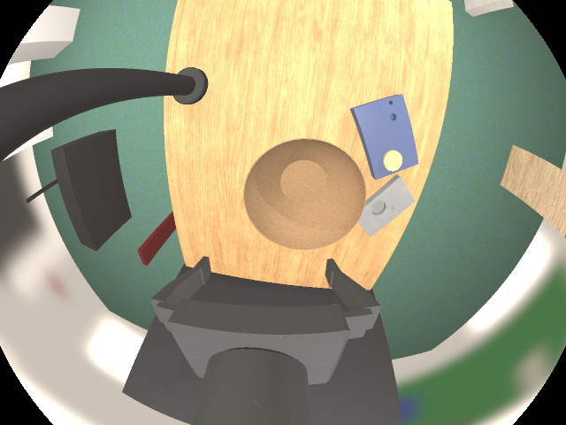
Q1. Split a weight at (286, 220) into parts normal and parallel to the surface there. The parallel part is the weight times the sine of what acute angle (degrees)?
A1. 53

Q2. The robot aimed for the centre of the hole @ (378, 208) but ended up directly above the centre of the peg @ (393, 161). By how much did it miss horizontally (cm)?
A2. 12.9

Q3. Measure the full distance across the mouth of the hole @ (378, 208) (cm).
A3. 4.2

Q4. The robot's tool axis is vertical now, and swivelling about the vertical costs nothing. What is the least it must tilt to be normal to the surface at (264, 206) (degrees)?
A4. 56

